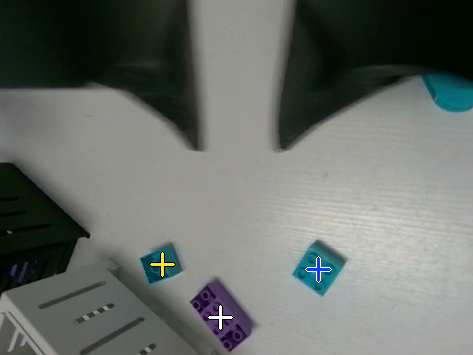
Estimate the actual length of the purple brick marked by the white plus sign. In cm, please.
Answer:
Around 6.2 cm long.
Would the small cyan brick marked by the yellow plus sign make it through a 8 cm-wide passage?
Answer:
Yep
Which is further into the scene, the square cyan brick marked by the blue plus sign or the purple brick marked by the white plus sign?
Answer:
The farther one is the purple brick.
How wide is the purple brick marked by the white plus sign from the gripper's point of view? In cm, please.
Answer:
3.7 cm, roughly.
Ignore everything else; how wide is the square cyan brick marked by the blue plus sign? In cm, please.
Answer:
Close to 3.1 cm.
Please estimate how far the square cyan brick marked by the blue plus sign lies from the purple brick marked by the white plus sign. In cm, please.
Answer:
About 11.1 cm.
